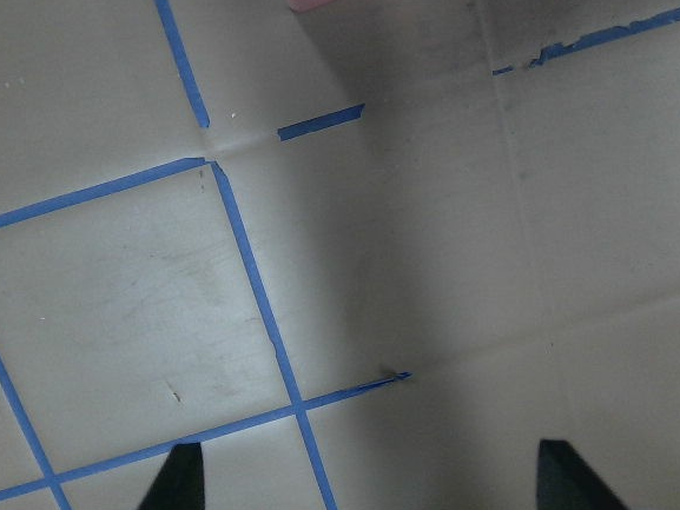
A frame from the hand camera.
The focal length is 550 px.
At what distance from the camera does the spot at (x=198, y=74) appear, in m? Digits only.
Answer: 0.436
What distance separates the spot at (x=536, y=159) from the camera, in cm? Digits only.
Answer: 47.0
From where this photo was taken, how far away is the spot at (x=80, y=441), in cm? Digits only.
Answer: 50.3
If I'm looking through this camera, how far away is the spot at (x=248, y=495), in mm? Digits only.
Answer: 527
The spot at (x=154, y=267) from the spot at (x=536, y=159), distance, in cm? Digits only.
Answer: 34.1
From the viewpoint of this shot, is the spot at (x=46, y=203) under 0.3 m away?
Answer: No.
